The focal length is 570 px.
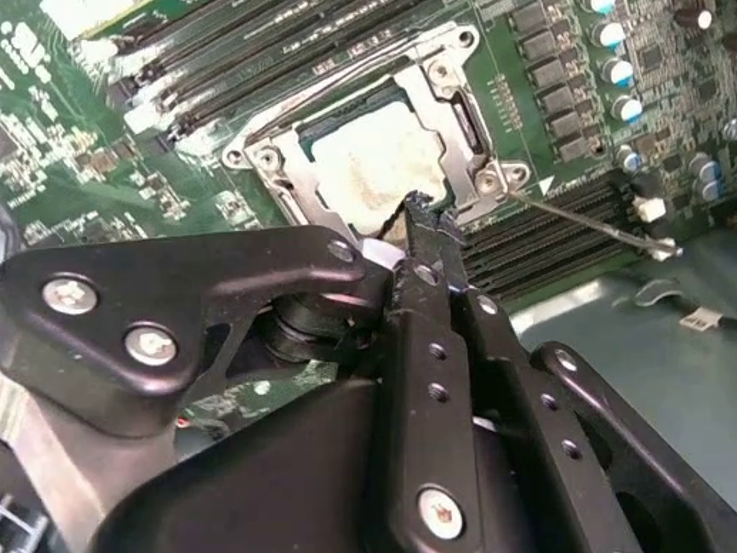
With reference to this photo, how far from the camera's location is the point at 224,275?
89mm

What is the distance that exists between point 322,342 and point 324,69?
12.1cm

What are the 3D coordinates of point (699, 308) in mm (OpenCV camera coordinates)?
(126, 12, 212)

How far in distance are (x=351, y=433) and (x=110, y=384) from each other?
3.1 cm

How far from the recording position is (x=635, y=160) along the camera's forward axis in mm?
209

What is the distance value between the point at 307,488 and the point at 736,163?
229mm

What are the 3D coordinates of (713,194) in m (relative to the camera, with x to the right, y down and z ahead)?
(0.136, -0.032, 0.218)

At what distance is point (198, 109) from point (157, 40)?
0.083ft

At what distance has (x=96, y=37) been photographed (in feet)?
0.531

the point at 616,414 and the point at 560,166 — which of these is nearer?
the point at 616,414

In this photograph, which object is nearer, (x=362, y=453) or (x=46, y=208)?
(x=362, y=453)

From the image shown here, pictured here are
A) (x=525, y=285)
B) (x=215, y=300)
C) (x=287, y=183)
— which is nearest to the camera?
(x=215, y=300)

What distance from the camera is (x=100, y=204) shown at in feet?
0.727

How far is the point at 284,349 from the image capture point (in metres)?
0.107

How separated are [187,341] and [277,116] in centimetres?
14.5

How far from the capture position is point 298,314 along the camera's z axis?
0.107 meters

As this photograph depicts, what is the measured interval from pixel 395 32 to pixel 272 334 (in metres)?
0.128

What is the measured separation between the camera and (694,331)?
0.679ft

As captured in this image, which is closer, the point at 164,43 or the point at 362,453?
the point at 362,453

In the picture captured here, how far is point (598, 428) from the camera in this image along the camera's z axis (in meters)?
0.103

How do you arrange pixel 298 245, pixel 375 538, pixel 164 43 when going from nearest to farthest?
pixel 375 538, pixel 298 245, pixel 164 43

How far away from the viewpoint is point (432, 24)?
190 millimetres

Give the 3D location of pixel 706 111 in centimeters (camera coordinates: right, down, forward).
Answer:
(12.8, -6.2, 20.9)
